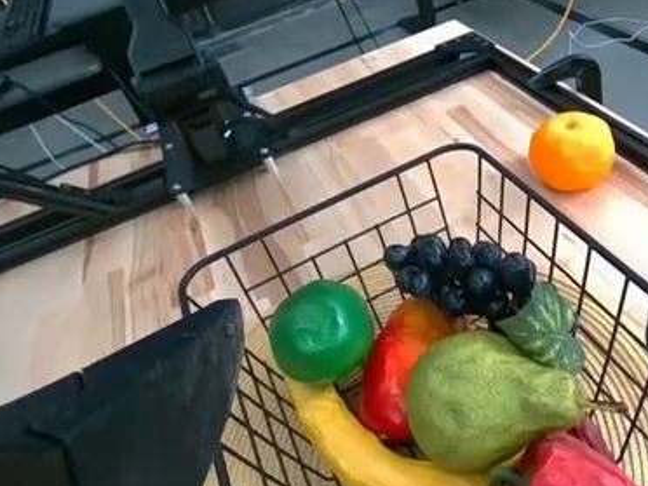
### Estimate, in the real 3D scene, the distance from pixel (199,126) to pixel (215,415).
~0.600m

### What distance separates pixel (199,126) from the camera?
~0.662m

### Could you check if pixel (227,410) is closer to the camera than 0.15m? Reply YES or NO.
YES

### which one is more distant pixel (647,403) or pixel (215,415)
pixel (647,403)

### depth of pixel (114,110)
~1.031m

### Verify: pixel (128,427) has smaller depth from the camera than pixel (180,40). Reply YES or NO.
YES

